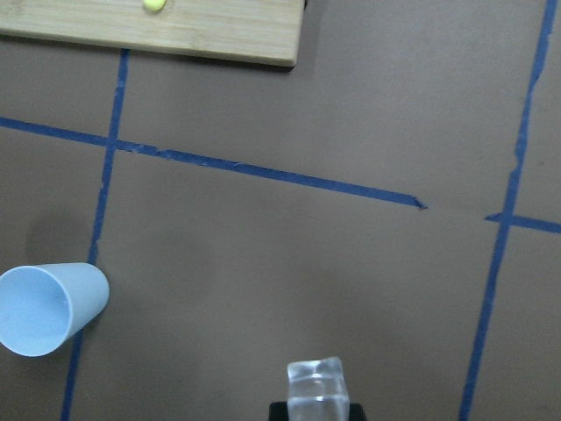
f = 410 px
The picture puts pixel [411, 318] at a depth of 0.392 m.
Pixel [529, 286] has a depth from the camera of 0.380 m.
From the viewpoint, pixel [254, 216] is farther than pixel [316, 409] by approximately 0.257 m.
